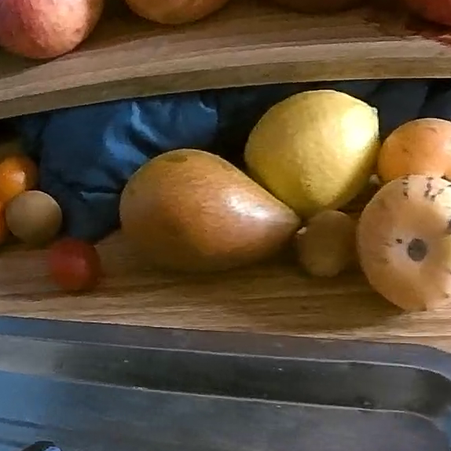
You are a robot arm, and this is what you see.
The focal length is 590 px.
Which side of the cherry tomato at [74, 265], left or right in the image, would need padding to protect it from a sideways knock against the striped pale squash?
1) left
2) right
Answer: 2
If the pear is going to bump into the cherry tomato at [74, 265] by moving sideways, it has to move which way in the picture, right or left?
1) left
2) right
Answer: 1
Suppose the robot picks up the striped pale squash, then the pear. Which way does its hand move between the picks, right or left?
1) right
2) left
Answer: 2
If this photo were cropped to just its right half, would most of the lemon survive the crop?
1) yes
2) no
Answer: 1
Suppose the pear and the cherry tomato at [74, 265] traded containers that were each made to measure. Which would end up not fitting, the cherry tomato at [74, 265] or the pear?
1) the cherry tomato
2) the pear
Answer: 2
Is the lemon's pixel x-coordinate less than half the image width?
1) no
2) yes
Answer: 1
